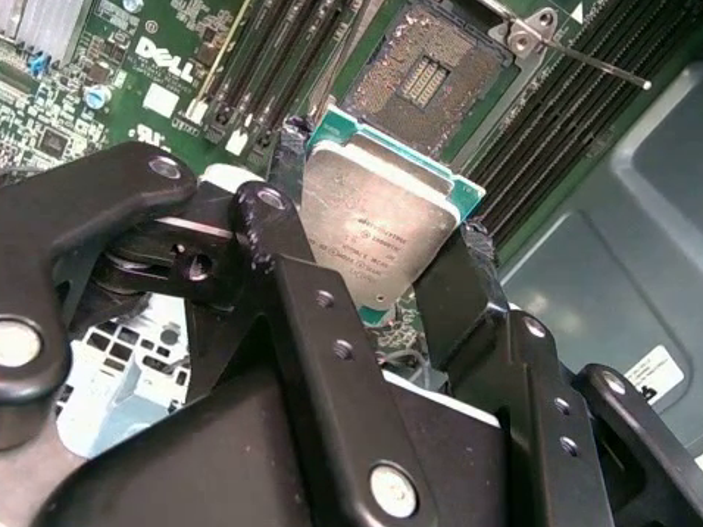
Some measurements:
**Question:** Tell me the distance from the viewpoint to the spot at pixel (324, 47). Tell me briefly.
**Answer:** Around 24.0 cm.

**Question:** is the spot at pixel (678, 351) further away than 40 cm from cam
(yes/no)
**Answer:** No

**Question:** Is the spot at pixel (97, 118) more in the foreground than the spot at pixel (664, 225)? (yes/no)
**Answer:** No

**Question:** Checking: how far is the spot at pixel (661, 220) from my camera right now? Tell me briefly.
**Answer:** 22.6 cm, roughly.

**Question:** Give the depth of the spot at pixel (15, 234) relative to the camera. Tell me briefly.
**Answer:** Approximately 7.4 cm.

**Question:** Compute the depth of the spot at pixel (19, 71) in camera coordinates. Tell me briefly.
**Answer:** 24.7 cm.

